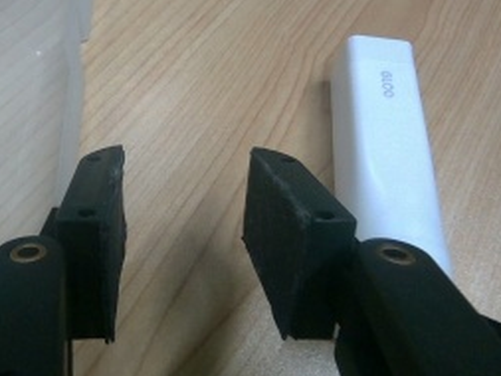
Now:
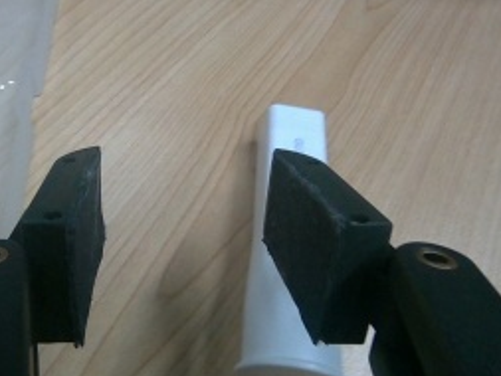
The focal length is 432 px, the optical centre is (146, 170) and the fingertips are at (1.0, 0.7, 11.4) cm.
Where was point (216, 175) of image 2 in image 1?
[286, 118]
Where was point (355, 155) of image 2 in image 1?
[441, 93]
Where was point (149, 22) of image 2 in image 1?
out of view
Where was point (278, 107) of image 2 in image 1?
[358, 38]
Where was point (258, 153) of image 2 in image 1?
[333, 93]
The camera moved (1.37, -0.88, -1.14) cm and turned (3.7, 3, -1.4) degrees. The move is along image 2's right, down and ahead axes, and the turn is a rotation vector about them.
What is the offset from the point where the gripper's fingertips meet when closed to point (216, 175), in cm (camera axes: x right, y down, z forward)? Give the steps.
Match in image 1: (286, 118)
Lens distortion: small
With the camera's turn undone = (286, 118) rotated by (-3.7, -3, 1.4) degrees = (262, 150)
Shift in x = 262 - 216 = 46 px
Pixels from centre = 262 - 146 = 116 px
Depth = (focal length × move right - pixels from centre × move ahead) / shift = (432 × 1.37 - 116 × (-1.14)) / 46 = (591.84 - (-132.24)) / 46 = 724.08 / 46 = 15.7 cm
Right of the camera = (x - centre x) × depth / focal length = (216 - 146) × 15.7 / 432 = 2.5 cm
Down from the camera = (y - centre y) × depth / focal length = (175 - 170) × 15.7 / 432 = 0.2 cm
Offset = (right, down, depth) - fingertips = (2.5, 0.2, 15.7) - (1.0, 0.7, 11.4) = (1.5, -0.5, 4.3) cm
Would closing now pinch that exact spot? no
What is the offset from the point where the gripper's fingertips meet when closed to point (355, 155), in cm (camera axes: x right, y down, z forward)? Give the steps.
Match in image 1: (441, 93)
Lens distortion: small
With the camera's turn undone = (441, 93) rotated by (-3.7, -3, 1.4) degrees = (408, 130)
Shift in x = 408 - 355 = 53 px
Pixels from centre = 408 - 146 = 262 px
Depth = (focal length × move right - pixels from centre × move ahead) / shift = (432 × 1.37 - 262 × (-1.14)) / 53 = (591.84 - (-298.68)) / 53 = 890.52 / 53 = 16.8 cm
Right of the camera = (x - centre x) × depth / focal length = (355 - 146) × 16.8 / 432 = 8.1 cm
Down from the camera = (y - centre y) × depth / focal length = (155 - 170) × 16.8 / 432 = -0.6 cm
Offset = (right, down, depth) - fingertips = (8.1, -0.6, 16.8) - (1.0, 0.7, 11.4) = (7.1, -1.3, 5.4) cm
Would closing now pinch that exact spot? no
